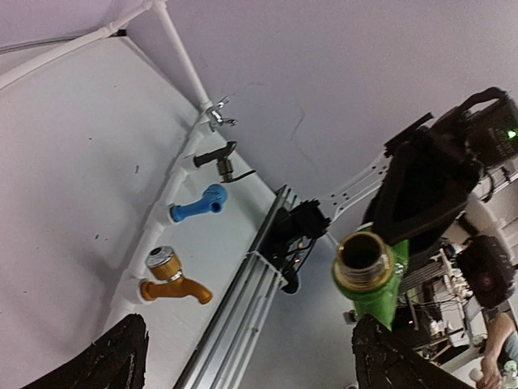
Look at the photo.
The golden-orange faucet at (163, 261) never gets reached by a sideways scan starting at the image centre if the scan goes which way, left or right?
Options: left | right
right
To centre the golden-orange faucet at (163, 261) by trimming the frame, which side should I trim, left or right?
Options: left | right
right
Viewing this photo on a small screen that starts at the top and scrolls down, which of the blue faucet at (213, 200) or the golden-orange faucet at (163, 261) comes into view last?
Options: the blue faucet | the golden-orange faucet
the golden-orange faucet
